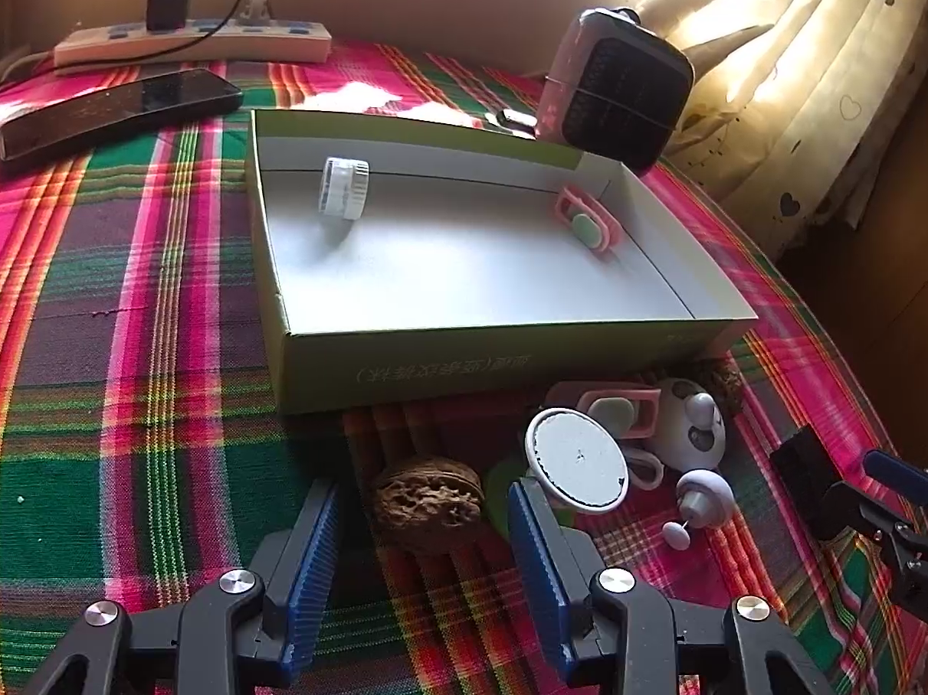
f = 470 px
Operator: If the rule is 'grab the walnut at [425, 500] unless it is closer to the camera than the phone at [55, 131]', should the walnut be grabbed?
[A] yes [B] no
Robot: [B]
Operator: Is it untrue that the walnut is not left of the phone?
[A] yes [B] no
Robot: [B]
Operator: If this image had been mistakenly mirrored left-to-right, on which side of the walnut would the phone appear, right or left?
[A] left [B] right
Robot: [B]
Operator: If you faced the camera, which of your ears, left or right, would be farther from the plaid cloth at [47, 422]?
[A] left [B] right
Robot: [A]
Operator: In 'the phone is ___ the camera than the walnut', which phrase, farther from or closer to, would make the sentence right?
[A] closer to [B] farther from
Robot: [B]
